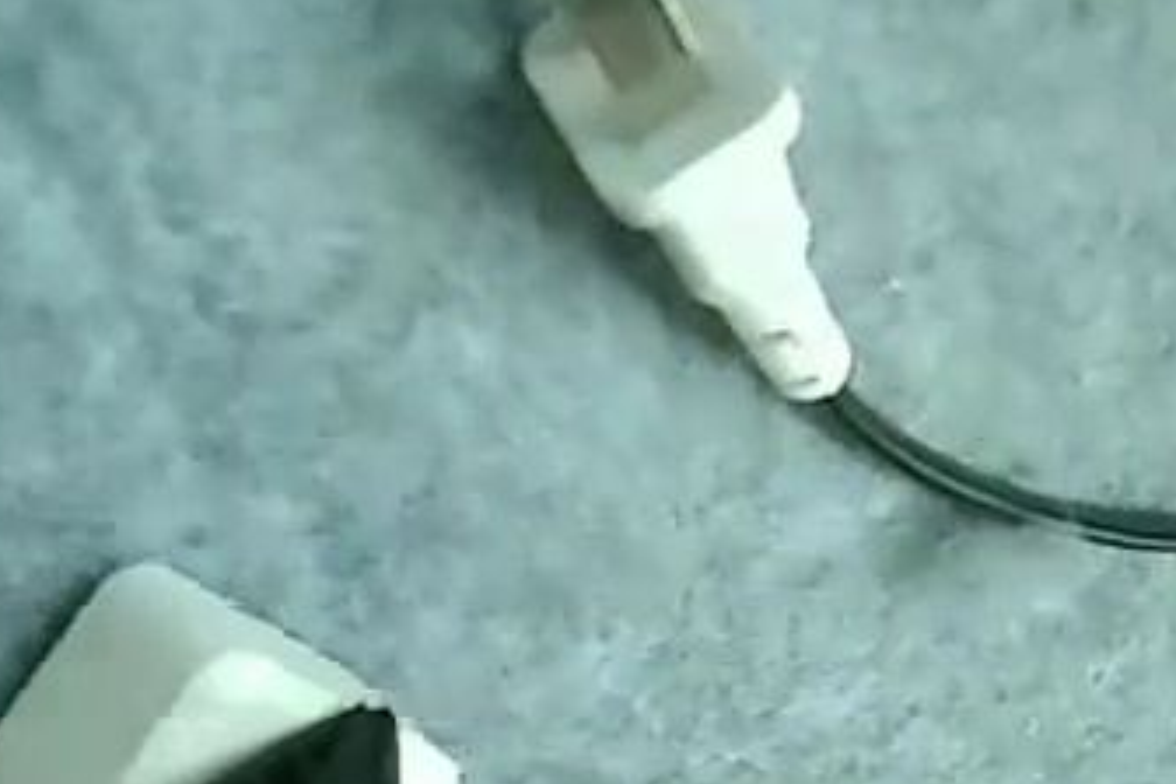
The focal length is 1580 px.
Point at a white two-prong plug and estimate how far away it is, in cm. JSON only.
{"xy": [673, 113], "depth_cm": 10.6}
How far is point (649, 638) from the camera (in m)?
0.144
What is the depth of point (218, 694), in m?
0.105
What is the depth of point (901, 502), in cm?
15.1
